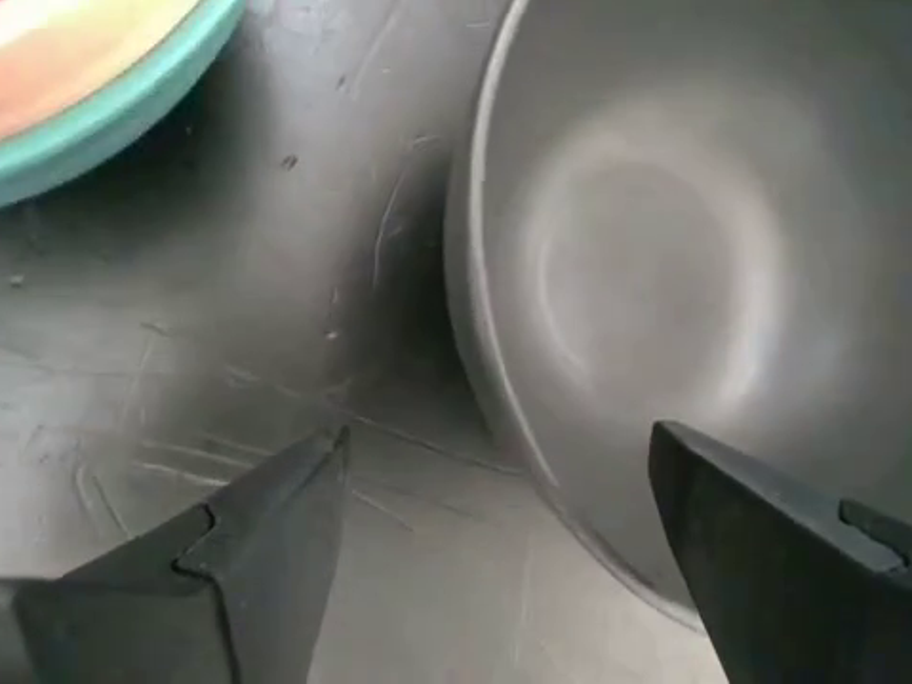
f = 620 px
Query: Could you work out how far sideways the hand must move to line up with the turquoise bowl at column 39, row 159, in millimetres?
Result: Roughly 64 millimetres to the left.
